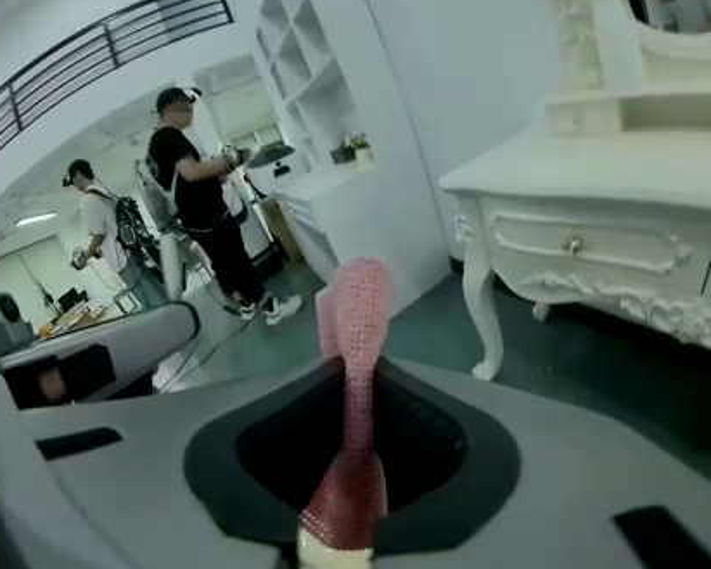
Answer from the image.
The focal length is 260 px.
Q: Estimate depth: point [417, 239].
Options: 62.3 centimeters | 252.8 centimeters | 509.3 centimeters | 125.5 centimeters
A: 125.5 centimeters
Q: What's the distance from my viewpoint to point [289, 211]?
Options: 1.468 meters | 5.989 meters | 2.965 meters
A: 1.468 meters
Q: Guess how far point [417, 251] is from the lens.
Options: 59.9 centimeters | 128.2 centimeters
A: 128.2 centimeters
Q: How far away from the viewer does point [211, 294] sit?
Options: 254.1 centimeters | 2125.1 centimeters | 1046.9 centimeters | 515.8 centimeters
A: 254.1 centimeters
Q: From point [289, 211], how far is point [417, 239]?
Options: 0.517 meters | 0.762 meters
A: 0.762 meters
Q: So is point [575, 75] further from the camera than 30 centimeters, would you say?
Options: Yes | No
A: Yes
